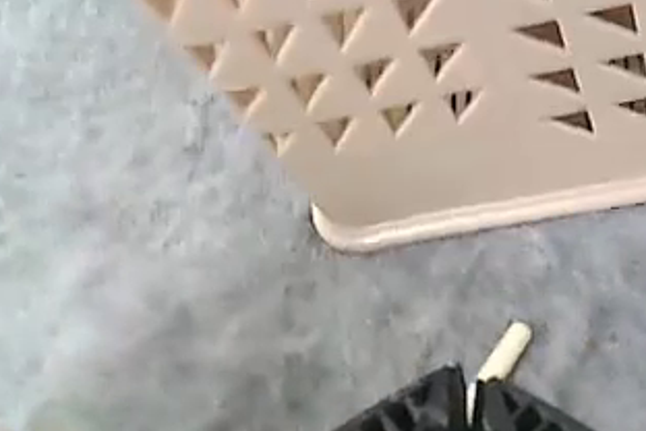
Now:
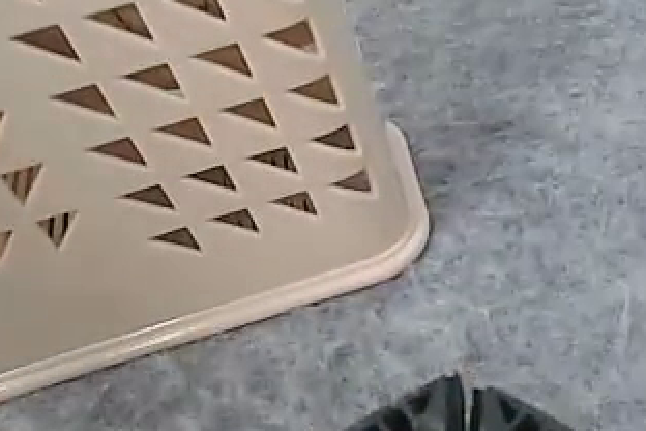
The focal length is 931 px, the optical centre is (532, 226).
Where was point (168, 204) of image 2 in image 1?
[575, 87]
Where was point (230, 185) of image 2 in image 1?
[644, 73]
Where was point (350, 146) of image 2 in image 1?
out of view
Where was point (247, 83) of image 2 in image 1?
out of view
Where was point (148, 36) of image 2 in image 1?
out of view
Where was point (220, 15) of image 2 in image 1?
out of view
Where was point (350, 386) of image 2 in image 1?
out of view
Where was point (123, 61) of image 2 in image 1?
out of view
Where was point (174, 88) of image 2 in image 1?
out of view
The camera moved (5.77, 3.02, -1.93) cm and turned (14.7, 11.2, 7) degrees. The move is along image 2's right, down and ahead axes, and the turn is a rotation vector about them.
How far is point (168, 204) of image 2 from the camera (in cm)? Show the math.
In image 1: (575, 87)
Lens distortion: small
With the camera's turn undone = (575, 87) rotated by (-14.7, -11.2, -7) degrees = (389, 334)
Shift in x = 389 − 168 = 221 px
Pixels from centre = 389 − 532 = -143 px
Depth = (focal length × move right − pixels from centre × move ahead) / shift = (931 × 5.77 − (-143) × (-1.93)) / 221 = (5371.87 − 275.99) / 221 = 5095.88 / 221 = 23.1 cm
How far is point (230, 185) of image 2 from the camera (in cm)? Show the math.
In image 1: (644, 73)
Lens distortion: small
With the camera's turn undone = (644, 73) rotated by (-14.7, -11.2, -7) degrees = (456, 313)
Shift in x = 456 − 230 = 226 px
Pixels from centre = 456 − 532 = -76 px
Depth = (focal length × move right − pixels from centre × move ahead) / shift = (931 × 5.77 − (-76) × (-1.93)) / 226 = (5371.87 − 146.68) / 226 = 5225.19 / 226 = 23.1 cm
